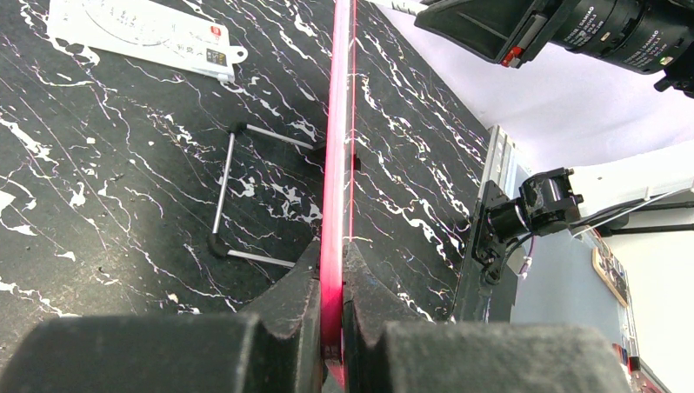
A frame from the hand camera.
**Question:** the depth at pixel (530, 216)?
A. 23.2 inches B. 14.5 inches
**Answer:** A. 23.2 inches

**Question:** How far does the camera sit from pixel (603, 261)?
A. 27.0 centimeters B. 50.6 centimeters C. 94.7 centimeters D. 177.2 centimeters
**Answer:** C. 94.7 centimeters

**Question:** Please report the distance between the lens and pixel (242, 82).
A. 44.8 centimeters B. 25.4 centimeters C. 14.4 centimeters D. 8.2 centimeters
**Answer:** A. 44.8 centimeters

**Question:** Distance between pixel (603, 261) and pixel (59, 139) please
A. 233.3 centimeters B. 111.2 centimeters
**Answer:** B. 111.2 centimeters

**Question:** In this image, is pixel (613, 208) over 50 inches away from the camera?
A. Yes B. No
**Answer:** B. No

